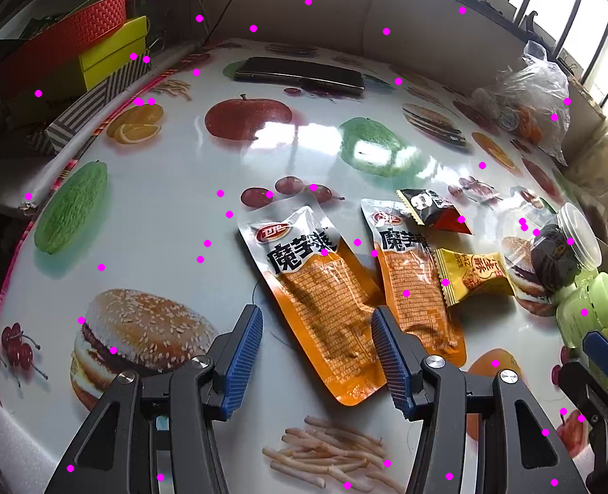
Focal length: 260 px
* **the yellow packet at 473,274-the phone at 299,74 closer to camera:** the yellow packet
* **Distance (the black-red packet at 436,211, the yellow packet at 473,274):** 5.0 centimeters
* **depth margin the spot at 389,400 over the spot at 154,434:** 5.5 centimeters
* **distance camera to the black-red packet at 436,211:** 15.9 centimeters
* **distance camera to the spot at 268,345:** 12.3 centimeters
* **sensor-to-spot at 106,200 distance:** 15.1 centimeters
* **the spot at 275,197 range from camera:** 17.3 centimeters
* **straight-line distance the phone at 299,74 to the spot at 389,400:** 34.0 centimeters
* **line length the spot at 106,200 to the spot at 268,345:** 15.6 centimeters
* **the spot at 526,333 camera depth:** 14.0 centimeters
